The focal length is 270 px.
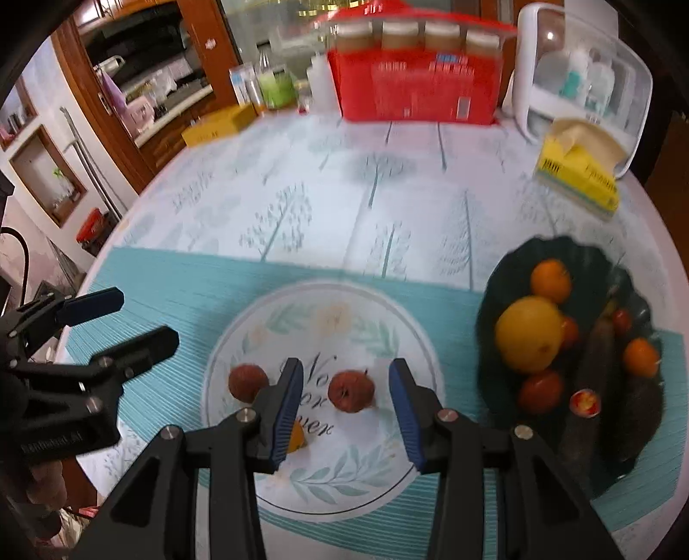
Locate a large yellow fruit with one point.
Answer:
[529,334]

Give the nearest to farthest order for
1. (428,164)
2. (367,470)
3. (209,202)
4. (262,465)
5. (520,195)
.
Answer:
(262,465) → (367,470) → (520,195) → (428,164) → (209,202)

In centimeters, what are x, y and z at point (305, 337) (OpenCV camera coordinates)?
(-3.3, 3.5, 21.6)

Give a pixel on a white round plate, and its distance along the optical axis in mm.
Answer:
[344,495], 149 mm

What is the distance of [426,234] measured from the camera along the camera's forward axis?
0.818 ft

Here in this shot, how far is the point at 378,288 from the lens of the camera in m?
0.228

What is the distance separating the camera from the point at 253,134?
0.455 m

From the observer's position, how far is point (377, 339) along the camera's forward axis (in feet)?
0.673

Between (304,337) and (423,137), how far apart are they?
1.149 feet

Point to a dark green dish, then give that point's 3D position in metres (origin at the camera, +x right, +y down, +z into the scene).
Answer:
(508, 267), at (0.137, -0.024, 0.190)

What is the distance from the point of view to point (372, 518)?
13.7 cm

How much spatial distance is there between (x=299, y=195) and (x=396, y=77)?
25.3 cm

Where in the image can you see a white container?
(581, 73)

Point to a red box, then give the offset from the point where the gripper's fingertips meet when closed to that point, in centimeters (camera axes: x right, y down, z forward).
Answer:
[413,86], offset (10.6, -36.8, 18.1)

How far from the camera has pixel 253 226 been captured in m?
0.296

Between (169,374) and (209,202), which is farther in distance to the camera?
(209,202)

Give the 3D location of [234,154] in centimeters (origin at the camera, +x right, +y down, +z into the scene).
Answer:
(-21.3, -27.1, 42.0)

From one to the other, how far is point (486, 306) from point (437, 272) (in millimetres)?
62

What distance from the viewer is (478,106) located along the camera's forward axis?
319mm

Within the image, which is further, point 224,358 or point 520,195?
point 520,195

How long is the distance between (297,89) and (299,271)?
1.579 ft

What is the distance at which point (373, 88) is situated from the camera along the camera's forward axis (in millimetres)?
324
